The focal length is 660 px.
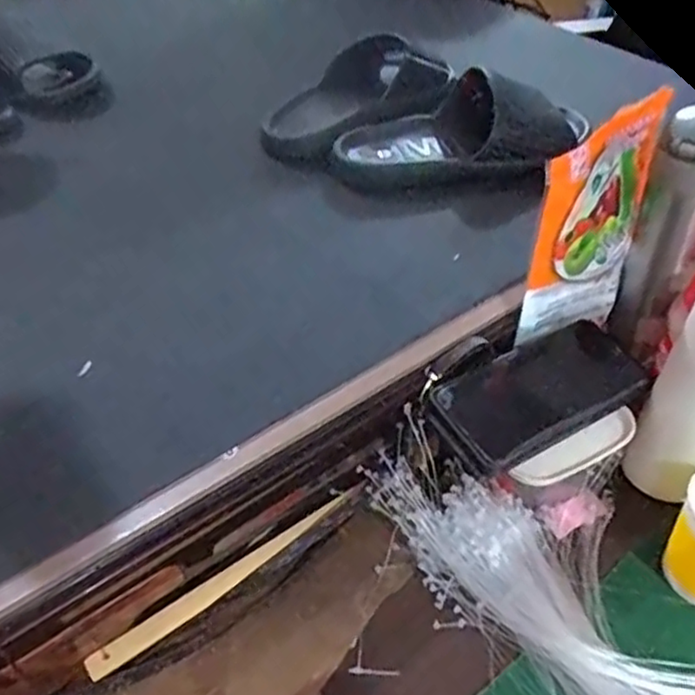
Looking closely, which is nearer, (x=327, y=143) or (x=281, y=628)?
(x=281, y=628)

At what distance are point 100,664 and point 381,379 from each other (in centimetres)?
25.6

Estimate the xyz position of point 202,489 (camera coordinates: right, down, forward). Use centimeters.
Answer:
(-8.9, 8.7, 40.7)

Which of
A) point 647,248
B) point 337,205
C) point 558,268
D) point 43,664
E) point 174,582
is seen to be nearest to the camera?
point 43,664

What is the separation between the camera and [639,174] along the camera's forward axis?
537 millimetres

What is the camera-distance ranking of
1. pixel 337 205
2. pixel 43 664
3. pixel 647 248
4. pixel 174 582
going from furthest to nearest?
1. pixel 337 205
2. pixel 647 248
3. pixel 174 582
4. pixel 43 664

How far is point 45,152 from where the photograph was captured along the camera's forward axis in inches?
26.43

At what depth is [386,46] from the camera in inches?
27.58

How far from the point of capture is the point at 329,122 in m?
0.671

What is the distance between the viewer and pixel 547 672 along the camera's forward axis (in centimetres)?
41.2

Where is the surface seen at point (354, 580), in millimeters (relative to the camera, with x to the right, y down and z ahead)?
(5, 162, 461)

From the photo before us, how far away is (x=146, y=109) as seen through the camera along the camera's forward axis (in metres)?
0.779

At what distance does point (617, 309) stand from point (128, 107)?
574 millimetres

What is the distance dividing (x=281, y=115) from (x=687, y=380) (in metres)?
0.455

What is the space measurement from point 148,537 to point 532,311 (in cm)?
32.4

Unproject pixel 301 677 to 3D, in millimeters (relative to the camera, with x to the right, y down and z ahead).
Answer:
(-29, 207, 418)

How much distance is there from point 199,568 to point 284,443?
103 mm

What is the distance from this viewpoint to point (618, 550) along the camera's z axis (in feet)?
1.586

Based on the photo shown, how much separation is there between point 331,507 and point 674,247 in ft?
1.140

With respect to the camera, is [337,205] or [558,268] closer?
[558,268]

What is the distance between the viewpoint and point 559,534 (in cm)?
48.1

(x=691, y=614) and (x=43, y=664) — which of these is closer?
(x=43, y=664)

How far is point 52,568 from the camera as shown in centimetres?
36.3
